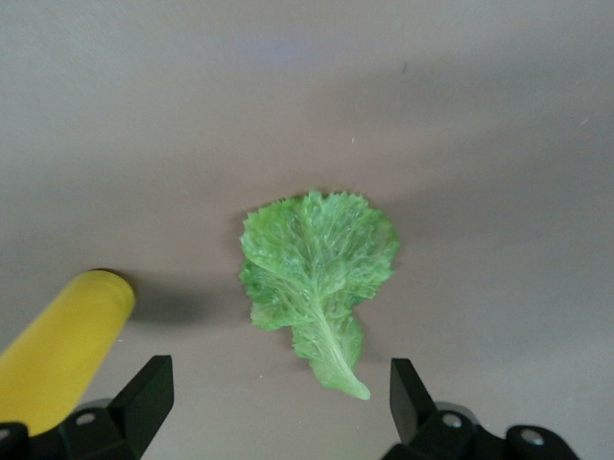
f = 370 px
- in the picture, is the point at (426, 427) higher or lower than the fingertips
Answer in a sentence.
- In the picture, the point at (426, 427) appears lower than the fingertips.
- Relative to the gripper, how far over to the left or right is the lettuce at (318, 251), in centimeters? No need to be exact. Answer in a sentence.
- I need to move sideways to line up with the lettuce at (318, 251), and the move is 2 cm right.
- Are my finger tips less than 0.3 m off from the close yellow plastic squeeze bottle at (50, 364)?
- Yes
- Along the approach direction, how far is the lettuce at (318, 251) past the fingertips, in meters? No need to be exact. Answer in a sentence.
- Measured along the approach axis, the fingertips are short of the lettuce at (318, 251) by 0.10 m.
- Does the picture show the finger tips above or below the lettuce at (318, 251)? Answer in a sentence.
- In the picture, the finger tips are below the lettuce at (318, 251).
